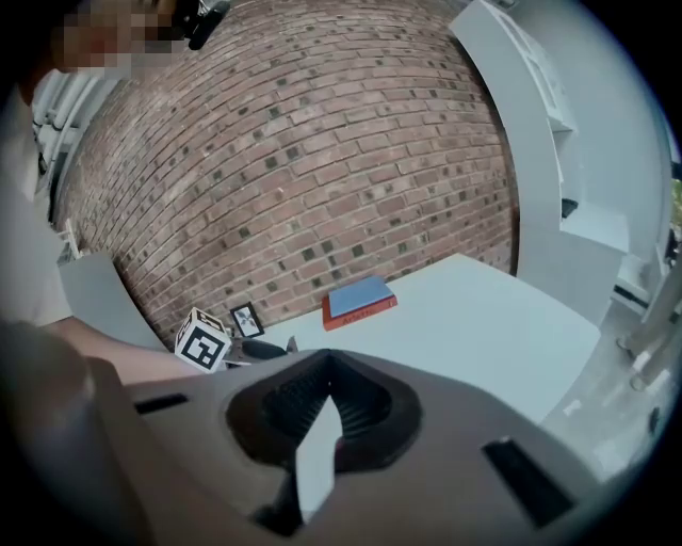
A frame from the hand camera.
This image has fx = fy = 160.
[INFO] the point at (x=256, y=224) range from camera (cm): 53
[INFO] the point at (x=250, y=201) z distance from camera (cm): 50
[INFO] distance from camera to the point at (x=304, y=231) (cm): 56
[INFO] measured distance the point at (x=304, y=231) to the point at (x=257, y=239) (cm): 17
